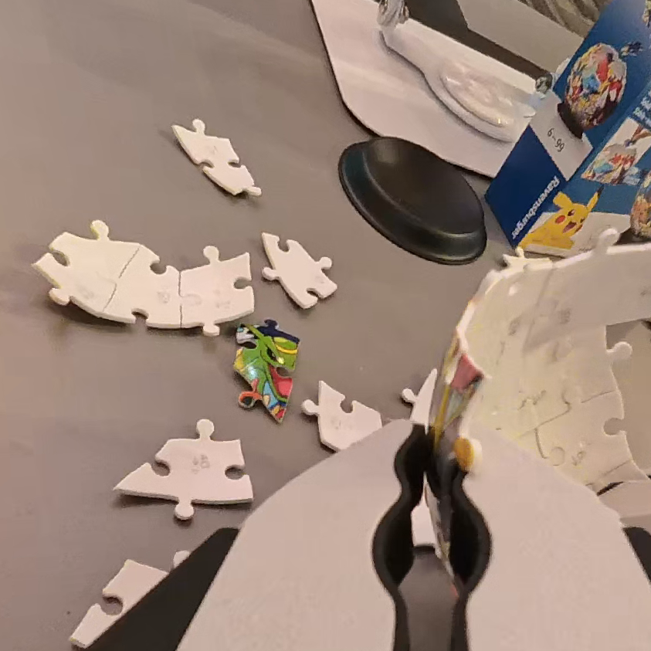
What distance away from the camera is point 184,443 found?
8.17 inches

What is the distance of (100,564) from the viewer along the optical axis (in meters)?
0.174

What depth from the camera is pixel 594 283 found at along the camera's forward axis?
16.0cm

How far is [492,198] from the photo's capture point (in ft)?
1.311

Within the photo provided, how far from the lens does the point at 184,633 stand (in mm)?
74

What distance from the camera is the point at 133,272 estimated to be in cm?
25.0

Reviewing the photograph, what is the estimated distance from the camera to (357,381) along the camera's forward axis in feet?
0.847

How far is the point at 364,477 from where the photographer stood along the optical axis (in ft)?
0.337

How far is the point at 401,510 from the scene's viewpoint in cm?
9.4
